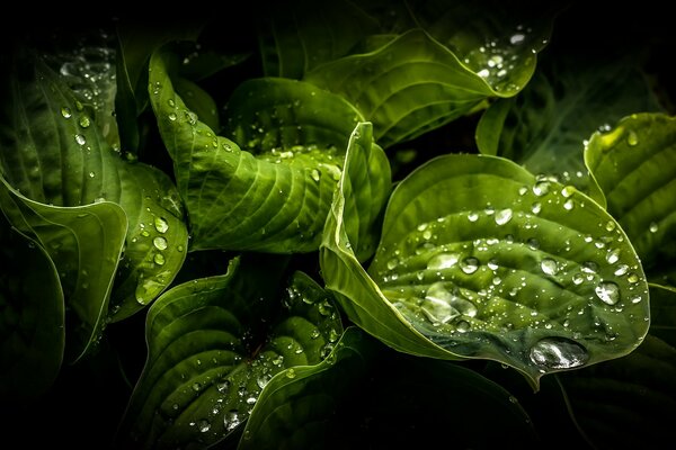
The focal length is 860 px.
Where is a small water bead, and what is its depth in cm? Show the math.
Position in the image: (558, 353)
Edges: (531, 352), (588, 354)
Size in pixels = √((588 − 531)² + (354 − 352)²) = 57 px
True size ≈ 1.7 cm
Depth = focal length × true size ÷ size in pixels = 860 × 1.7 ÷ 57 = 25.6 cm
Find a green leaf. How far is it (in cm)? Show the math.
Position in the image: (495, 270)
Edges: (323, 243), (646, 295)
Size in pixels = √((646 − 323)² + (295 − 243)²) = 327 px
True size ≈ 10.6 cm
Depth = focal length × true size ÷ size in pixels = 860 × 10.6 ÷ 327 = 27.9 cm
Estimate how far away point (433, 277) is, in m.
0.295
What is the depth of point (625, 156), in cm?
32.4
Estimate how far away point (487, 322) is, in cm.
27.4
